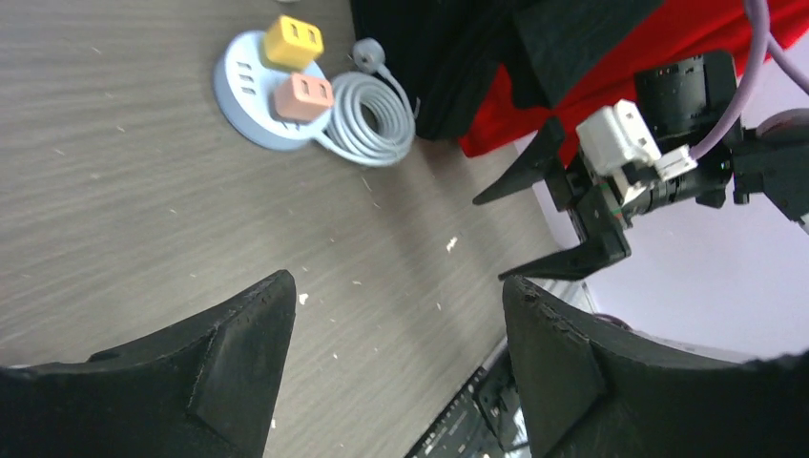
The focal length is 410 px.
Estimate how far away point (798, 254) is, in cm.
58.6
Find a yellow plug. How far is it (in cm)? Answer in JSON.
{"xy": [293, 38], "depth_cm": 34.9}
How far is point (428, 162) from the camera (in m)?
0.556
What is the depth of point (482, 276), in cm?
58.0
